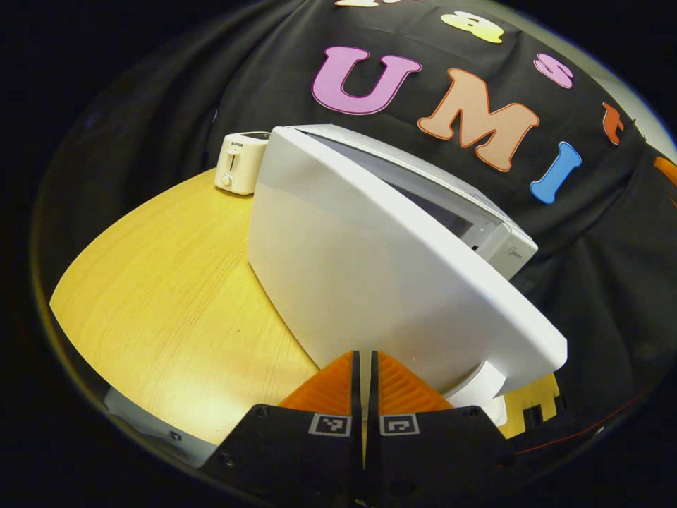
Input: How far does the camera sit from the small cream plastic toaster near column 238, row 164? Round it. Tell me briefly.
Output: Around 0.46m.
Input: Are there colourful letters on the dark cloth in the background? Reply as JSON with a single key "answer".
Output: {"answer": "yes"}
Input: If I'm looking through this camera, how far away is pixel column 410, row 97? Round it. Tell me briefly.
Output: Roughly 0.48m.
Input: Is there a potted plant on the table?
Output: No, there is no potted plant on the table.
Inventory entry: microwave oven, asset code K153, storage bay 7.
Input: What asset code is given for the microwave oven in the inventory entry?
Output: The asset code given is K153.
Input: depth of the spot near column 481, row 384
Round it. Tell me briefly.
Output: That's 0.09m.
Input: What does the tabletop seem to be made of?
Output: The tabletop seems to be made of light wood or a wood-look laminate.
